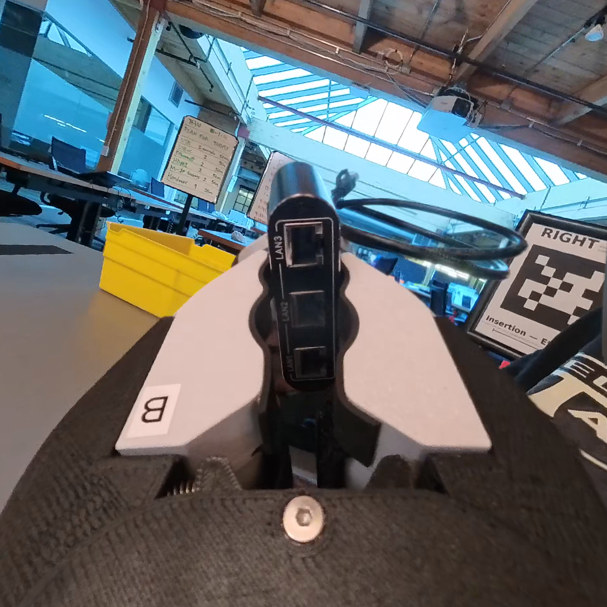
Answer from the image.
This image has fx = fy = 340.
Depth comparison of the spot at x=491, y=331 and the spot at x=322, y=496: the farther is the spot at x=491, y=331.
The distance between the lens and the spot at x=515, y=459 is 6.2 cm.
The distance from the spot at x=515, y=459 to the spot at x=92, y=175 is 307.0 cm.
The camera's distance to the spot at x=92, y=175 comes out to 249.7 cm.
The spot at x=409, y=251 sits 15.3 cm from the camera.
